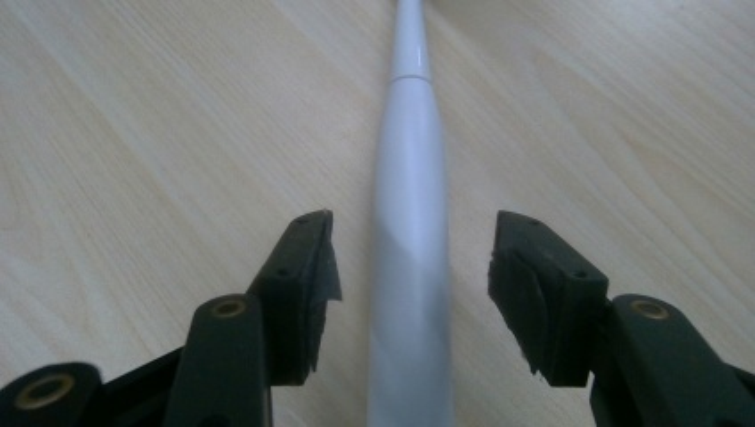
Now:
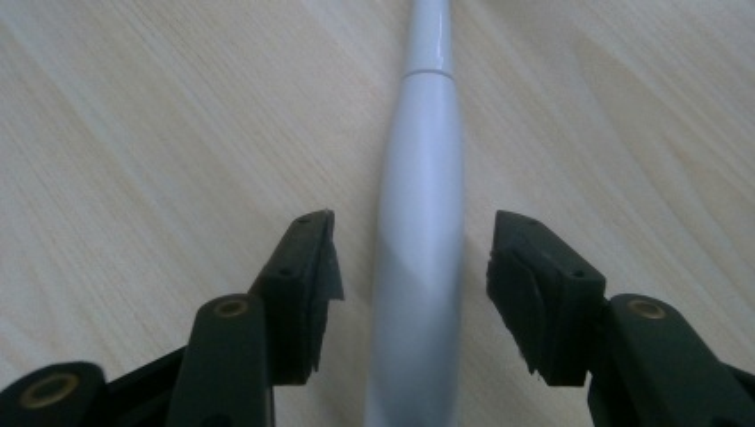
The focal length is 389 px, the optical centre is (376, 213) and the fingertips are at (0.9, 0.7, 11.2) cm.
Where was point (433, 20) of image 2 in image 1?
[413, 32]
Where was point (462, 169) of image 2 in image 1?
[443, 164]
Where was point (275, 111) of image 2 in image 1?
[281, 118]
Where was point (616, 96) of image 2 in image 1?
[573, 98]
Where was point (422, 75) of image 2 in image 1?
[406, 80]
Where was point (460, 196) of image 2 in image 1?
[443, 188]
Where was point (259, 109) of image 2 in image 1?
[267, 117]
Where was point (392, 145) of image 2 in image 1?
[383, 143]
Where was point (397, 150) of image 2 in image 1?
[387, 145]
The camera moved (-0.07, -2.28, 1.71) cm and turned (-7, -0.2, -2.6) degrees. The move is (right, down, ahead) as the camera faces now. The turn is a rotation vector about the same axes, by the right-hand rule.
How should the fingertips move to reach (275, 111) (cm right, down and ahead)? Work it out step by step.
In image 1: (281, 118)
Lens distortion: small
Without the rotation = (281, 118) rotated by (7, 0.2, 2.6) degrees = (284, 62)
Shift in y = 62 − 111 = -49 px
Pixels from centre = 62 − 213 = -151 px
Depth = (focal length × move down − pixels from centre × move ahead) / shift = (389 × (-2.28) − (-151) × 1.71) / (-49) = (-886.92 − (-258.21)) / (-49) = -628.71 / (-49) = 12.8 cm
Right of the camera = (x − centre x) × depth / focal length = (275 − 376) × 12.8 / 389 = -3.3 cm
Down from the camera = (y − centre y) × depth / focal length = (111 − 213) × 12.8 / 389 = -3.4 cm
From the fingertips = (right, down, depth) − fingertips = (-3.3, -3.4, 12.8) − (0.9, 0.7, 11.2) = (-4.2, -4.1, 1.6) cm
Is that point where the fingertips would close? no
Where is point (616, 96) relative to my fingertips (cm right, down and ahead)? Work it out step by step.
In image 1: (573, 98)
Lens distortion: small
Without the rotation = (573, 98) rotated by (7, 0.2, 2.6) degrees = (590, 54)
Shift in y = 54 − 96 = -42 px
Pixels from centre = 54 − 213 = -159 px
Depth = (focal length × move down − pixels from centre × move ahead) / shift = (389 × (-2.28) − (-159) × 1.71) / (-42) = (-886.92 − (-271.89)) / (-42) = -615.03 / (-42) = 14.6 cm
Right of the camera = (x − centre x) × depth / focal length = (616 − 376) × 14.6 / 389 = 9.0 cm
Down from the camera = (y − centre y) × depth / focal length = (96 − 213) × 14.6 / 389 = -4.4 cm
From the fingertips = (right, down, depth) − fingertips = (9.0, -4.4, 14.6) − (0.9, 0.7, 11.2) = (8.1, -5.1, 3.4) cm
Is that point where the fingertips would close? no
